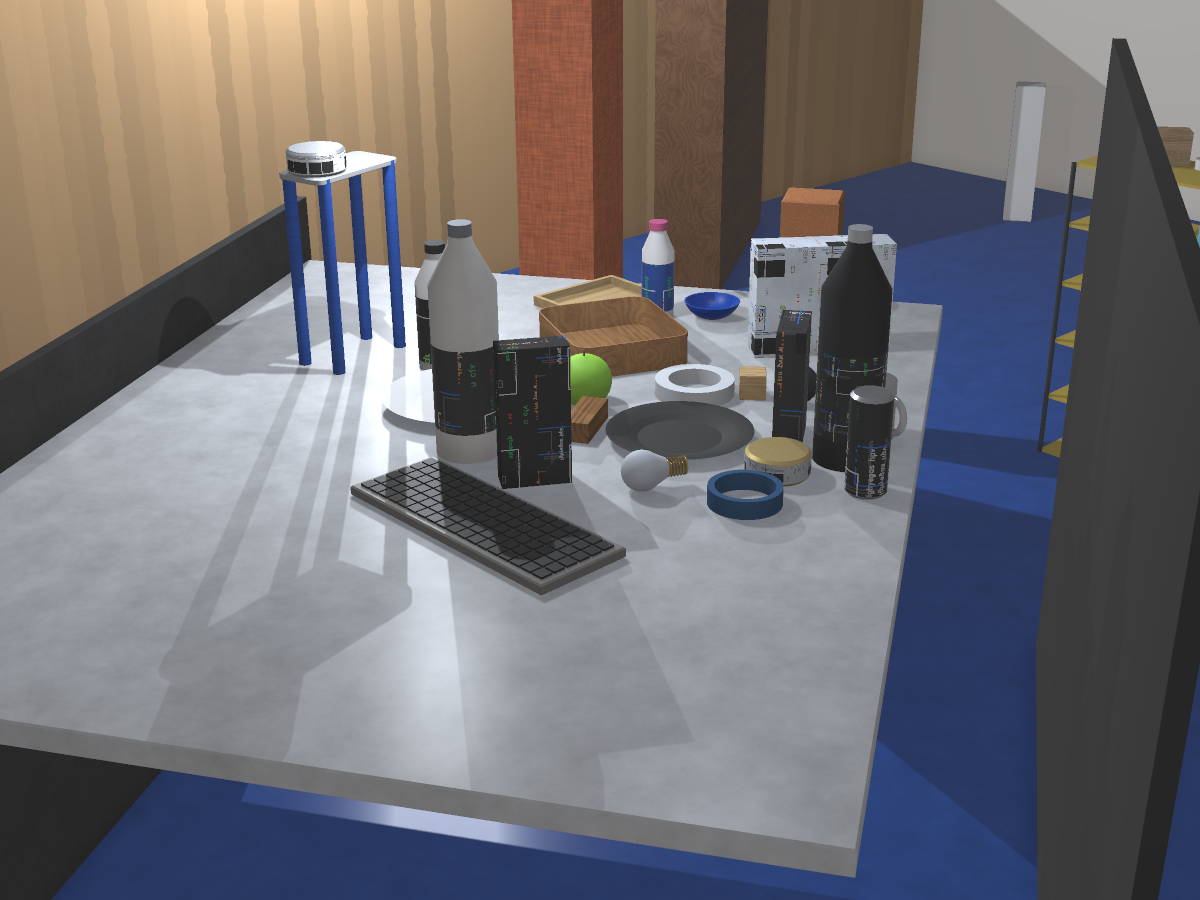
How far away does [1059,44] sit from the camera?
220.43 inches

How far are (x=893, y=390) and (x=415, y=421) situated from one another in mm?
654

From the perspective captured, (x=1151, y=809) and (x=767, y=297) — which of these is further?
(x=767, y=297)

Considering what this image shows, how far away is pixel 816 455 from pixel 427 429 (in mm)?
532

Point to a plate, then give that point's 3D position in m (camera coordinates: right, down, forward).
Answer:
[680,429], at (0.110, -0.028, 2.095)

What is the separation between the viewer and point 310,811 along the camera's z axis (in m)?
2.382

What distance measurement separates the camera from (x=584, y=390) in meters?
2.142

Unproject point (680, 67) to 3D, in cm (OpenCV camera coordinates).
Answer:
(23.2, -110.5, 444.2)

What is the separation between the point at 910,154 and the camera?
6.213m

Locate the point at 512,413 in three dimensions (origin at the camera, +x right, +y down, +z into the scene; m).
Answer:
(-0.108, -0.045, 1.896)

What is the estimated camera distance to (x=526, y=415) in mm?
1901

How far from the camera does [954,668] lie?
2744mm

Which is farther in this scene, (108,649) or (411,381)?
(411,381)

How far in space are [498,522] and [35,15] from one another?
249.2 cm

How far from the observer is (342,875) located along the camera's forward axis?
224.4 centimetres

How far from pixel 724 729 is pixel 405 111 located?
3344mm

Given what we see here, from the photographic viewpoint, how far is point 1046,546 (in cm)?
316.8

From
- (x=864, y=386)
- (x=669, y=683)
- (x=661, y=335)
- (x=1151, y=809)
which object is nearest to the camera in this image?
(x=1151, y=809)
